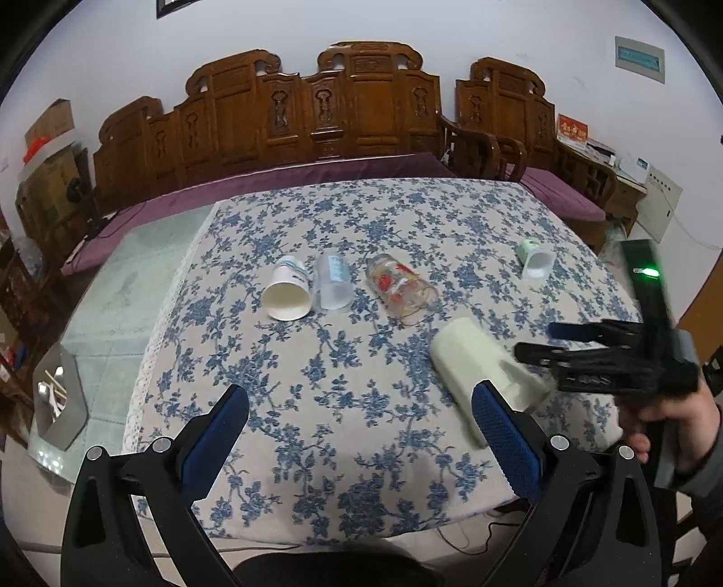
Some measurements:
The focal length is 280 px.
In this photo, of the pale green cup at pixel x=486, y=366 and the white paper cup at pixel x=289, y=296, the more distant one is the white paper cup.
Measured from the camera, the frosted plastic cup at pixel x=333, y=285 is 37.8 cm away.
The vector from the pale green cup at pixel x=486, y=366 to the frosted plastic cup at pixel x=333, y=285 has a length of 22.3 cm.
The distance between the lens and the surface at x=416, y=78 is 103.7 cm.
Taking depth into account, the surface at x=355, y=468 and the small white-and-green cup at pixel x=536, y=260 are 44.7 cm apart.
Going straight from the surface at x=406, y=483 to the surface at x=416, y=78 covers 157.8 cm.
